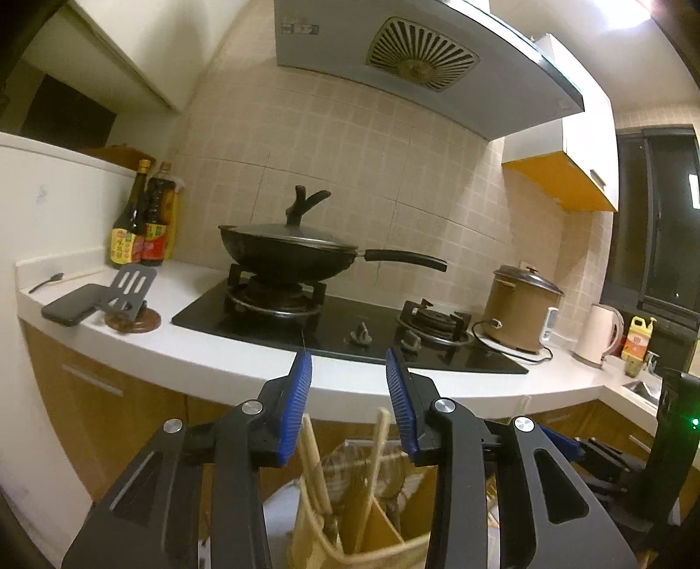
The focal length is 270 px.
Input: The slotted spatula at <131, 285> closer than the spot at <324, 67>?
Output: Yes.
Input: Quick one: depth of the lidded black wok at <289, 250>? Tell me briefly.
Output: Maybe 454 mm.
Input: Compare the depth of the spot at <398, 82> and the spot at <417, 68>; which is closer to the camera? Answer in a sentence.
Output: Pretty sure it's the spot at <417, 68>.
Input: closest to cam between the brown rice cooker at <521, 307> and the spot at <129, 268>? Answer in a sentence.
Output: It looks like the spot at <129, 268> is nearer.
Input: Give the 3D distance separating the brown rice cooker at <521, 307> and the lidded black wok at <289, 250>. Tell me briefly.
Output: 683 mm
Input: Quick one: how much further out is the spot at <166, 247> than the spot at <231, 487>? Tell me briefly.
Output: Roughly 652 mm farther from the camera.
